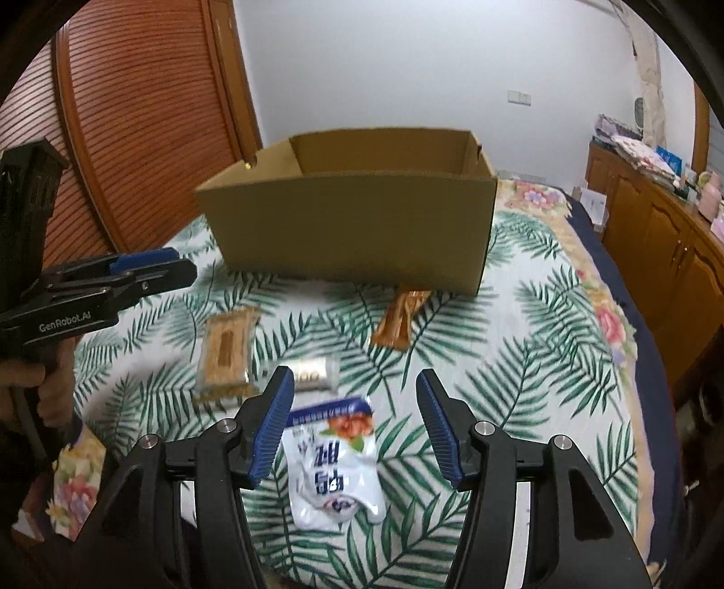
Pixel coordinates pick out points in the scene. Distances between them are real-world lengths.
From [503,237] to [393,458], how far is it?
12.19 inches

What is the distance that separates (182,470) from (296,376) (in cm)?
14.5

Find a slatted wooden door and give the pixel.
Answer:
[135, 113]

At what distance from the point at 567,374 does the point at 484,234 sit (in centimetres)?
14.2

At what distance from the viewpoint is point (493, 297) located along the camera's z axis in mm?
258

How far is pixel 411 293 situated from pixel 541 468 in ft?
0.625

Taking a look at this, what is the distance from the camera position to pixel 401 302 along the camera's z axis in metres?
0.238

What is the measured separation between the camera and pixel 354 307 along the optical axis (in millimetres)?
272

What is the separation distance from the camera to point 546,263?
0.286 metres

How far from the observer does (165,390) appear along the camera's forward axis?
0.218 metres

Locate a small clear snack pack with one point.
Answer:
(314, 374)

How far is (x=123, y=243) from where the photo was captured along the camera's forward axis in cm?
63.7

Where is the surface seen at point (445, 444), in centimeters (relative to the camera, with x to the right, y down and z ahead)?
(2.9, 4.6, 7.8)

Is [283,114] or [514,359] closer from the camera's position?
[514,359]

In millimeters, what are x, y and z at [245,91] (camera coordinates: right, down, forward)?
(-836, -1610, 1584)

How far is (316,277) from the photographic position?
0.308m

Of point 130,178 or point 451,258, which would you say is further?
point 130,178

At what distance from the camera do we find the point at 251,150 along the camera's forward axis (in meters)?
1.866

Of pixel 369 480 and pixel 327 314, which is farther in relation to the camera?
pixel 327 314
